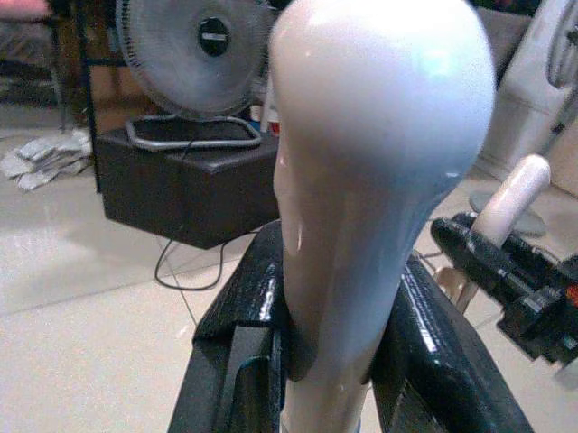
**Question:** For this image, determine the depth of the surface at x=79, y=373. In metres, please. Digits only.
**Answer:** 0.78

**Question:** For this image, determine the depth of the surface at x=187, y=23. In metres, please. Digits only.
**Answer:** 0.90

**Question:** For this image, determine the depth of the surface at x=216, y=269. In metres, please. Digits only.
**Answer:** 1.08

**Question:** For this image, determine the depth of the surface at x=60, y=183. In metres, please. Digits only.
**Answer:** 1.28

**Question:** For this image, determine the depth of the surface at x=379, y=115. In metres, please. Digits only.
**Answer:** 0.06

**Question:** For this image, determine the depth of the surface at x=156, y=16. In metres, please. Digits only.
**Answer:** 0.86

